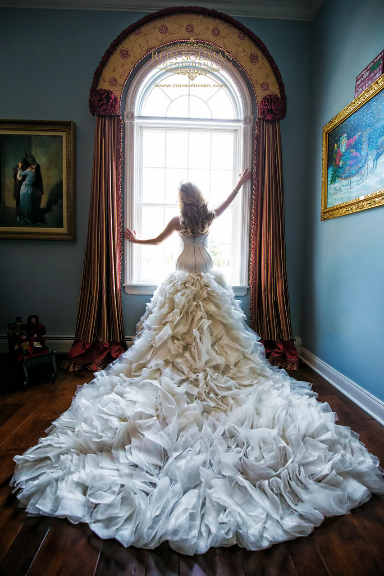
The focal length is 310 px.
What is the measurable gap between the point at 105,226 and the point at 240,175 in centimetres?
147

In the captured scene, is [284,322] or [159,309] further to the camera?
[284,322]

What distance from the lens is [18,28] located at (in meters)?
3.09

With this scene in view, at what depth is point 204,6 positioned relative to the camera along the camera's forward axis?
3049 millimetres

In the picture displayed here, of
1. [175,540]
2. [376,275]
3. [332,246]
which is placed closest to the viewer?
[175,540]

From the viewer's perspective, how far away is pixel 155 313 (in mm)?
2283

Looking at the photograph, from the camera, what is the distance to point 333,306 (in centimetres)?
270

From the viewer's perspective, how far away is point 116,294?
309cm

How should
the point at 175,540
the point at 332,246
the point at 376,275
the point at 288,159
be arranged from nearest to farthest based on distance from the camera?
the point at 175,540
the point at 376,275
the point at 332,246
the point at 288,159

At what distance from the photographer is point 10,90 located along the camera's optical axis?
3135 millimetres

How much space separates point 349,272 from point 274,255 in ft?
2.68

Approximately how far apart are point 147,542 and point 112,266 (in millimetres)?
2345

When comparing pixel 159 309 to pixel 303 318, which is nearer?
pixel 159 309

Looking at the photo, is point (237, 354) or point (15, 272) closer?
point (237, 354)

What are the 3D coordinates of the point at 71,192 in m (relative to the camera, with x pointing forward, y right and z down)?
(3.17, -1.24, -0.99)

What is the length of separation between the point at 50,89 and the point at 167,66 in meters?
1.22

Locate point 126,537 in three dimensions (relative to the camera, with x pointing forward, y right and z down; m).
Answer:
(1.15, -0.24, 0.93)

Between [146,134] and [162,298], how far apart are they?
2025 millimetres

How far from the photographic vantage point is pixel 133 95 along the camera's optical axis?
10.3 ft

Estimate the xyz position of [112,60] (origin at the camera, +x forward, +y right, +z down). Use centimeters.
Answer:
(304, -78, -225)

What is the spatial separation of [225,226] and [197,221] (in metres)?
0.98

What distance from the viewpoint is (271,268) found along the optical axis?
3.10 m

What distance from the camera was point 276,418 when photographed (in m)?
1.68
